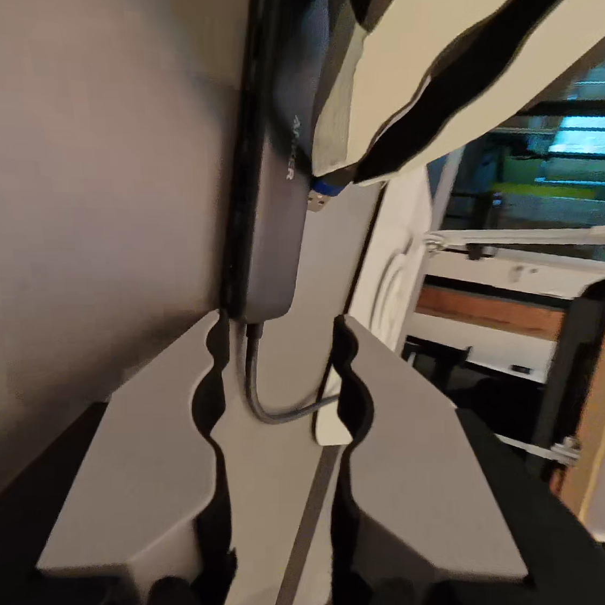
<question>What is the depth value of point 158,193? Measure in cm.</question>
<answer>About 12.0 cm</answer>
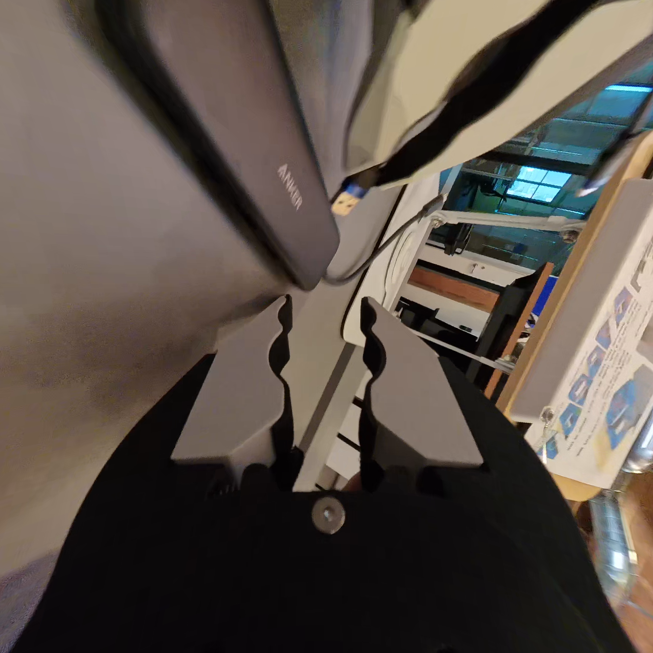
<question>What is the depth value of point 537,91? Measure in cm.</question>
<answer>About 9.4 cm</answer>
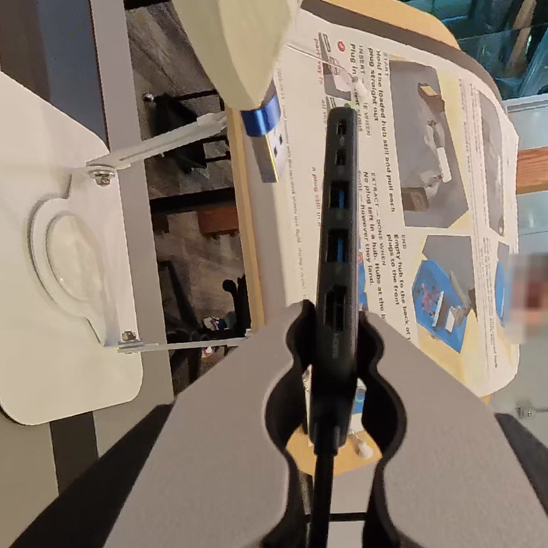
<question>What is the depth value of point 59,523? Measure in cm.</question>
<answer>About 7.1 cm</answer>
